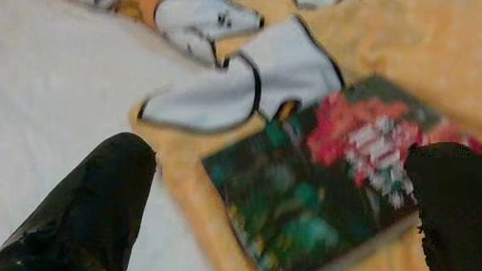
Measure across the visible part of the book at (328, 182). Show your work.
Real size ≈ 19.2 cm
Edges: (235, 234), (445, 118)
Apparent size = √((445 − 235)² + (234 − 118)²) = 240 px
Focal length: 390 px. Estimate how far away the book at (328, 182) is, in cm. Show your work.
Depth = focal length × real size / apparent size = 390 × 19.2 / 240 = 31.2 cm
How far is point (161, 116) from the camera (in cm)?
35.0
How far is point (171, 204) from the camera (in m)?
0.311
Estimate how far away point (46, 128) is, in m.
0.383
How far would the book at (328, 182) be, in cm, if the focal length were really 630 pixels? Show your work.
Depth = focal length × real size / apparent size = 630 × 19.2 / 240 = 50.4 cm
